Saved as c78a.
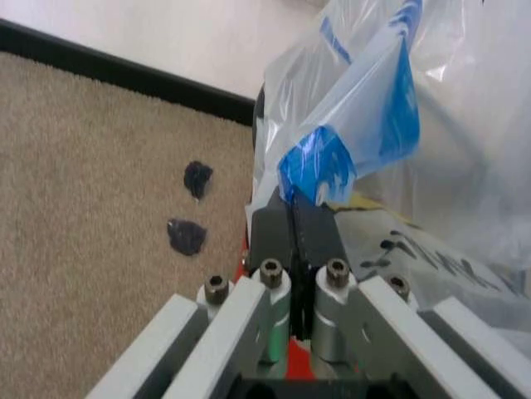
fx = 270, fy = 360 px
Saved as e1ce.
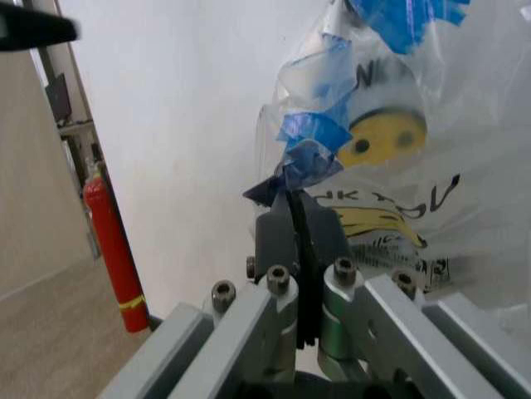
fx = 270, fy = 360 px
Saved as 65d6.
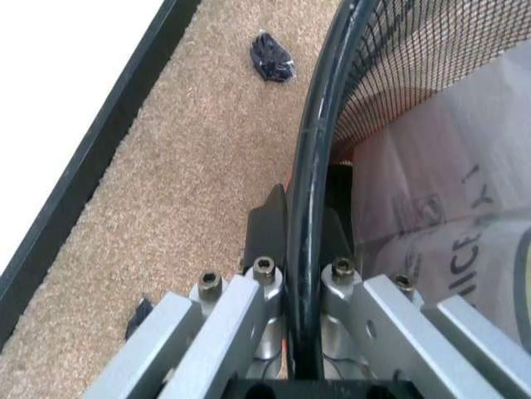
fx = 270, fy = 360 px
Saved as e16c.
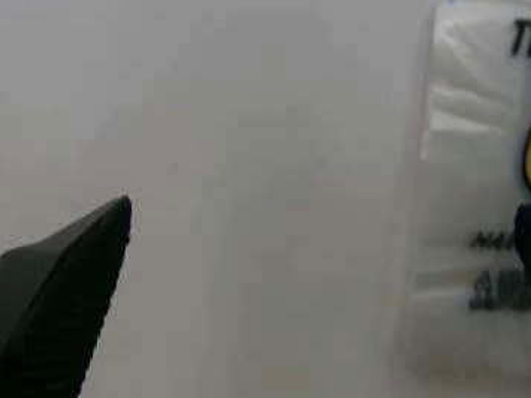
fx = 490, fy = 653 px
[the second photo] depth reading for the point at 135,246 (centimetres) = 84.6
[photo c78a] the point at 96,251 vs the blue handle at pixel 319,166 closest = blue handle at pixel 319,166
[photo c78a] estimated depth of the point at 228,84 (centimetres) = 52.9
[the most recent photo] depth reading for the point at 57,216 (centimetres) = 52.2
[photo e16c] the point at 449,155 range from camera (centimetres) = 46.0
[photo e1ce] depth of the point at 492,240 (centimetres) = 31.6
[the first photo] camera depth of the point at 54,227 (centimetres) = 38.3
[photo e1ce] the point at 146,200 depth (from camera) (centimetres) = 73.9
